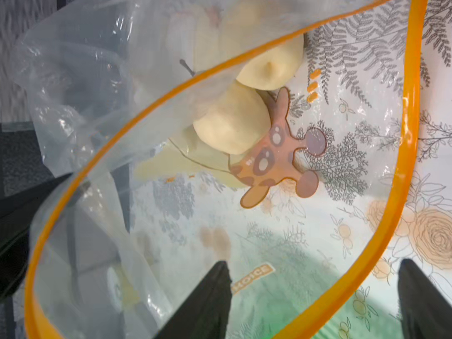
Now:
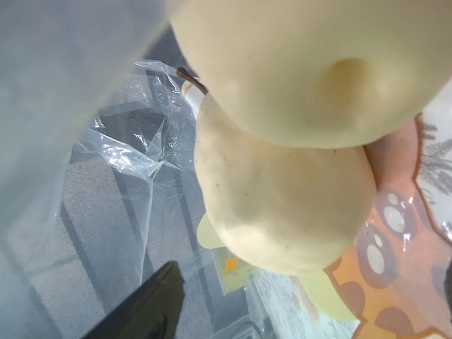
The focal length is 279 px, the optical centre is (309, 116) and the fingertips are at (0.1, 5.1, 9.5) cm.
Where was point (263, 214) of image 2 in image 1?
[230, 116]
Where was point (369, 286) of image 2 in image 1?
[257, 176]
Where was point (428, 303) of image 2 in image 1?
[285, 167]
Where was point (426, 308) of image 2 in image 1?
[284, 170]
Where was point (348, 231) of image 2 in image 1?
[260, 132]
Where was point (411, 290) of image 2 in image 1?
[279, 165]
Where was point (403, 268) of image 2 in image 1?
[276, 158]
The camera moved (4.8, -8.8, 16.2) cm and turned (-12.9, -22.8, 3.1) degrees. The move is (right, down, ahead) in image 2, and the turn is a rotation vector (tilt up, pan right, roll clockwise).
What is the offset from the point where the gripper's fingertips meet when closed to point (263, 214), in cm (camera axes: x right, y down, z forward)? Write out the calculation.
Match in image 1: (230, 116)
Lens distortion: small
Without the rotation = (230, 116) rotated by (12.9, 22.8, -3.1) degrees = (341, 54)
Parallax in y = 54 - 214 = -160 px
Pixels from centre = 54 - 116 = -62 px
Depth = (focal length * move down - pixels from centre * move ahead) / parallax = (279 * (-8.8) - (-62) * 16.2) / (-160) = (-2455.2 - (-1004.4)) / (-160) = -1450.8 / (-160) = 9.1 cm
Right of the camera ≈ -1.5 cm
Down from the camera ≈ 3.0 cm
From the fingertips = (right, down, depth) - fingertips = (-1.5, 3.0, 9.1) - (0.1, 5.1, 9.5) = (-1.6, -2.1, -0.4) cm
Is that point where the fingertips would close? no
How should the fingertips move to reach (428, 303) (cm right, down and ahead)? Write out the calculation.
Match in image 1: (285, 167)
Lens distortion: small
Without the rotation = (285, 167) rotated by (12.9, 22.8, -3.1) degrees = (400, 102)
Parallax in y = 102 - 303 = -201 px
Pixels from centre = 102 - 116 = -14 px
Depth = (focal length * move down - pixels from centre * move ahead) / parallax = (279 * (-8.8) - (-14) * 16.2) / (-201) = (-2455.2 - (-226.8)) / (-201) = -2228.4 / (-201) = 11.1 cm
Right of the camera ≈ 4.7 cm
Down from the camera ≈ 6.9 cm
From the fingertips = (right, down, depth) - fingertips = (4.7, 6.9, 11.1) - (0.1, 5.1, 9.5) = (4.6, 1.8, 1.6) cm
Is that point where the fingertips would close? no
